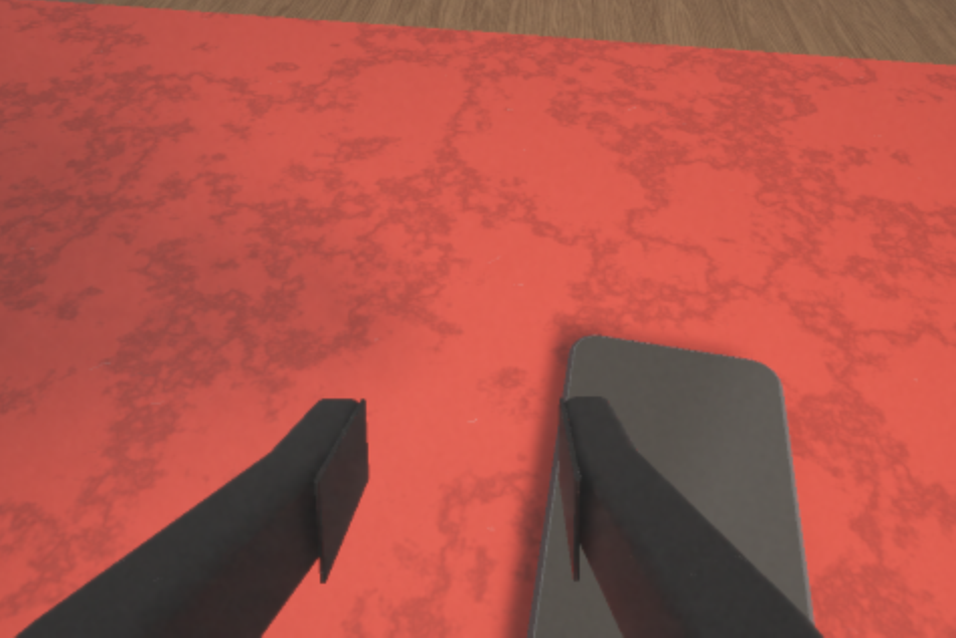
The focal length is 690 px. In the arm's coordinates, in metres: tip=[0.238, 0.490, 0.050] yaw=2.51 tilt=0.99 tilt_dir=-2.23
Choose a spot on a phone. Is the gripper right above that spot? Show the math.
Phone: at (699, 449)
Going straight down, the gripper lands at: (464, 579)
Error right in the image ≈ 0.072 m
Error up in the image ≈ 0.038 m
Image right, in the arm's axes = (cos(yaw), sin(yaw)) = (cos(2.51), sin(2.51)) = (-0.807, 0.590)
Image up, in the arm's axes = (-sin(yaw), cos(yaw)) = (-0.590, -0.807)
Move = error right * image right + error up * image up = 0.072 * (-0.807, 0.590) + 0.038 * (-0.590, -0.807) = (-0.081, 0.012) m
Target = tip + move = (0.238, 0.490) + (-0.081, 0.012) = (0.157, 0.502) m
Length of the move = sqrt((-0.081)^2 + 0.012^2) = 0.082 m
Lined up (within 0.02 m)? 0.082 >= 0.02, so no
